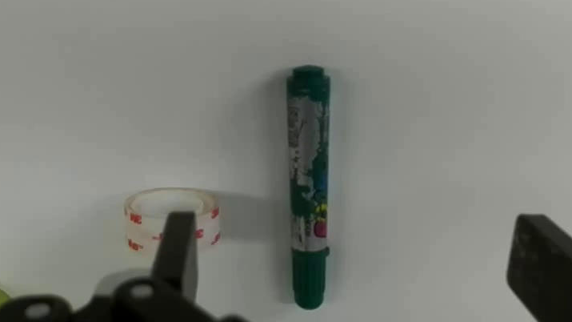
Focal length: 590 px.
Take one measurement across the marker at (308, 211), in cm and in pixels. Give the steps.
Physical size: about 12.1 cm
Endpoints: (308, 66), (308, 308)
Size in the image = 308 - 66 = 242 px
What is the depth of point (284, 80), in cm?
27.2
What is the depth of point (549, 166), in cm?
28.7
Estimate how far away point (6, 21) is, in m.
0.263
